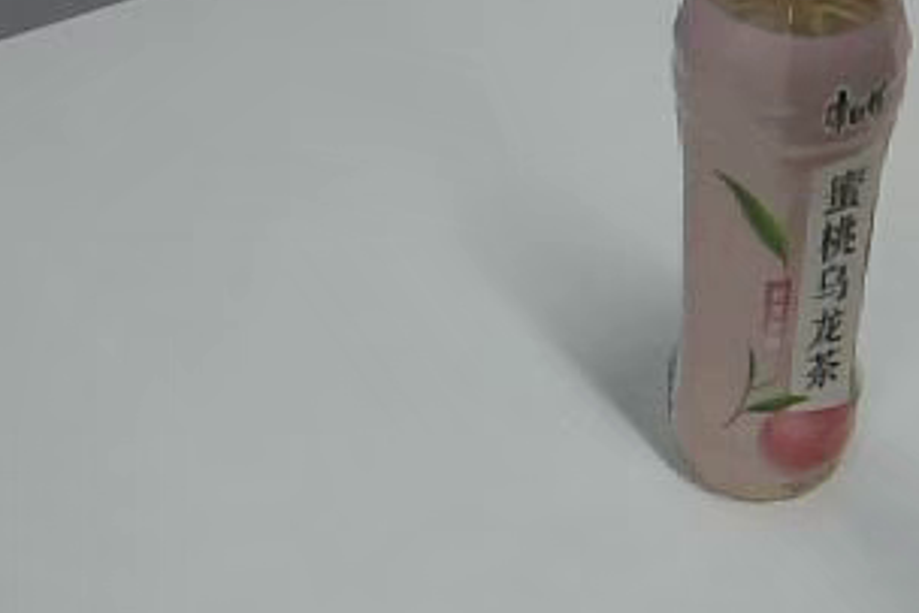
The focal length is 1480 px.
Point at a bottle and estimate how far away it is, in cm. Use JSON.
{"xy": [793, 37], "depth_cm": 37.2}
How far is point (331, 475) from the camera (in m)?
0.498
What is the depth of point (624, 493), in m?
0.495
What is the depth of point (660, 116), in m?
0.638
